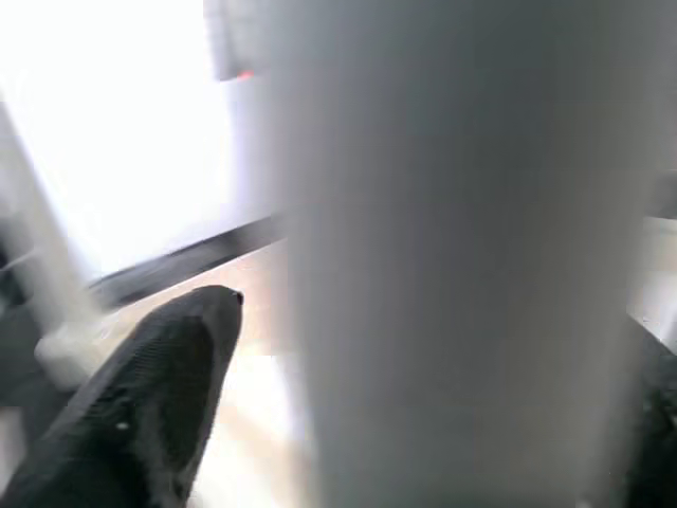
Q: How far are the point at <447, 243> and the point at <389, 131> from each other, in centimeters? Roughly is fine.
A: Approx. 2 centimeters
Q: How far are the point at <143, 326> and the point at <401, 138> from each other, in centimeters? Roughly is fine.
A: Approx. 5 centimeters
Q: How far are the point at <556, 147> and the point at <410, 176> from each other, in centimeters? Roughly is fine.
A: Approx. 2 centimeters
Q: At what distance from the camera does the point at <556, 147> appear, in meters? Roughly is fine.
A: Approx. 0.06 meters
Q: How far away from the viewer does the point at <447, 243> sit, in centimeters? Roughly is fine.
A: Approx. 6 centimeters
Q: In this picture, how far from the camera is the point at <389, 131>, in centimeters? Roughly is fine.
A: Approx. 6 centimeters
